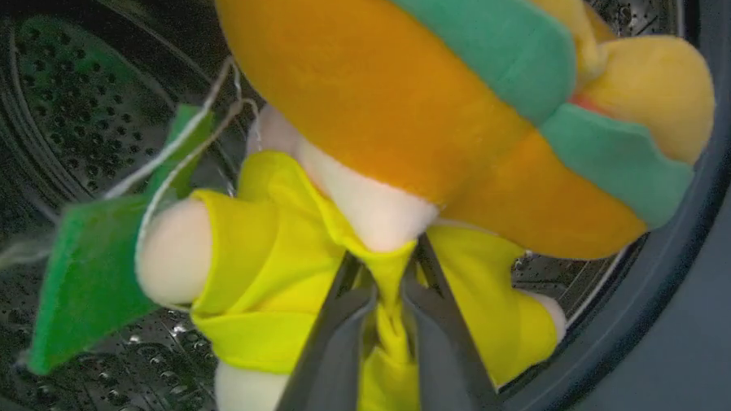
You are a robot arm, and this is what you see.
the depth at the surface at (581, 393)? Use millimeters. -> The surface at (581, 393) sits about 176 millimeters away.
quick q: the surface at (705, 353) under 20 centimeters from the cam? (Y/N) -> Y
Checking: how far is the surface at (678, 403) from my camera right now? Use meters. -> 0.141 meters.
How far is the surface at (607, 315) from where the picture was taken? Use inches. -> 7.0 inches.
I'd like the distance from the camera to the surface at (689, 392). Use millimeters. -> About 139 millimeters.
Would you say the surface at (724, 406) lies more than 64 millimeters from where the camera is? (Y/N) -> Y
